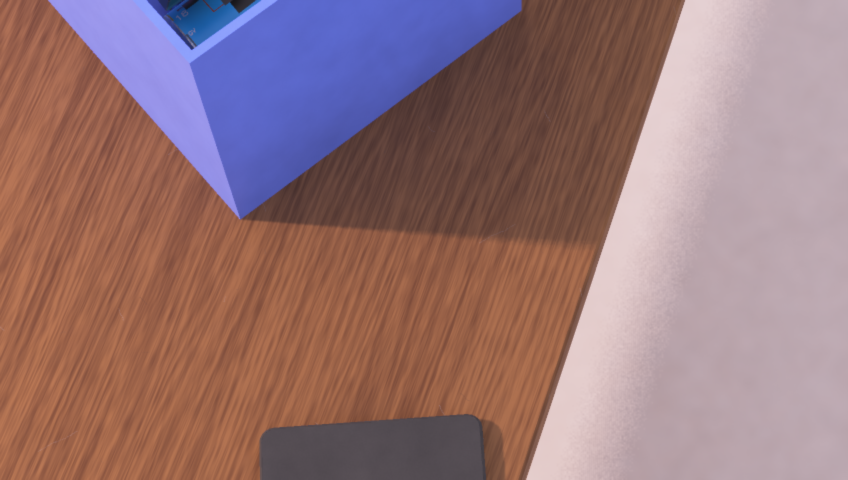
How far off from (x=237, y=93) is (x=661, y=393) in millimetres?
1075

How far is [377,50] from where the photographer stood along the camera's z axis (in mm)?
1359

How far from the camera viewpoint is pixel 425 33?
1388 mm

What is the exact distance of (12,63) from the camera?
1471mm

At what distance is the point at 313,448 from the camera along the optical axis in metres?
1.323

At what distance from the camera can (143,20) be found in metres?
1.240

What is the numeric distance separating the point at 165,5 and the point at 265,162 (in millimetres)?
138

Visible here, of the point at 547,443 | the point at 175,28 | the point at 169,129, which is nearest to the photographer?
the point at 175,28

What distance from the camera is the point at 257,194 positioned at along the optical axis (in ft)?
4.579

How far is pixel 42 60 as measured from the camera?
147.0 cm

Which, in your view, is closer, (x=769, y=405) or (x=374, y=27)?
(x=374, y=27)

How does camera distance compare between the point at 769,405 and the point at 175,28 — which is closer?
the point at 175,28

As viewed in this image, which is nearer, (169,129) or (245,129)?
(245,129)

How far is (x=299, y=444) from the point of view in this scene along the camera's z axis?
4.346ft

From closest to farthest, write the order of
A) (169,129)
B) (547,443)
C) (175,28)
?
1. (175,28)
2. (169,129)
3. (547,443)

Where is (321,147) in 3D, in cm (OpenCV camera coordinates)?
(-7.2, -6.5, 140.9)

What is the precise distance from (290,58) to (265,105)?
0.041m

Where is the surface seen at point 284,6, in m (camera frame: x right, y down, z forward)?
(-0.086, -0.144, 1.233)

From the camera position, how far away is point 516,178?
1.408 metres

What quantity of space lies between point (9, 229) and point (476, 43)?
0.361 meters

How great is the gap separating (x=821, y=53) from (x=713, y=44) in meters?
0.130

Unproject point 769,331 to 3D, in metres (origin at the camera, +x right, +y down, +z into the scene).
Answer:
(0.392, 0.104, 2.265)

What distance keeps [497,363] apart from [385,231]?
0.415 ft
